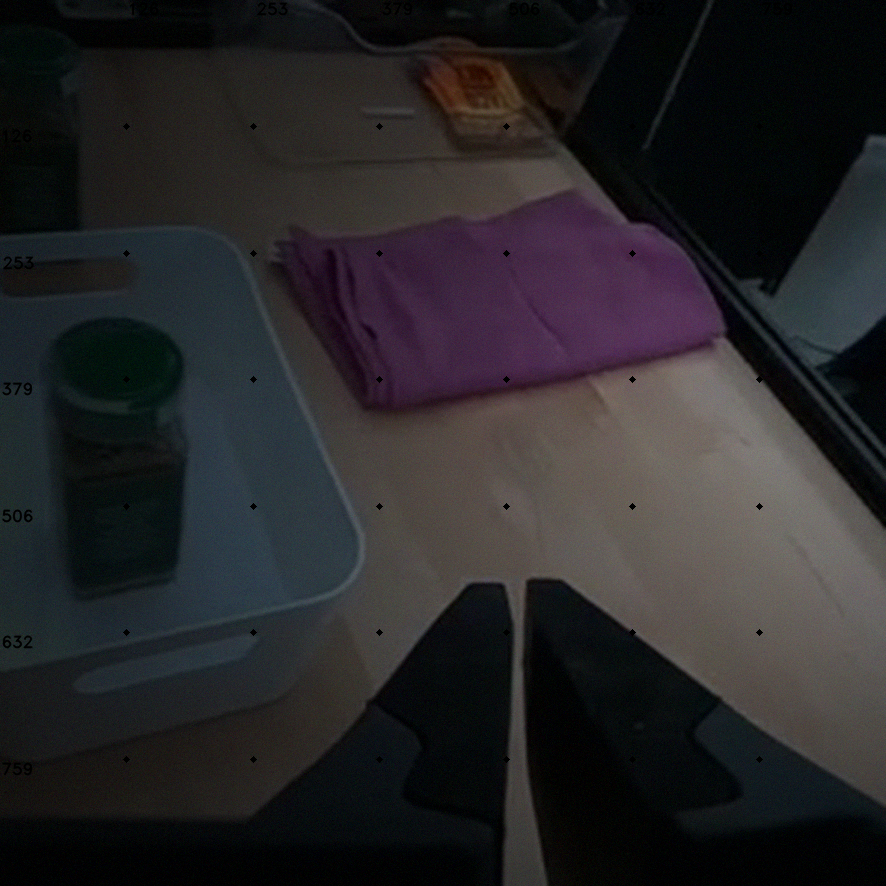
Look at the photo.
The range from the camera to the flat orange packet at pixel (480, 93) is 623 mm.
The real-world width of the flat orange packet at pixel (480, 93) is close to 52 mm.
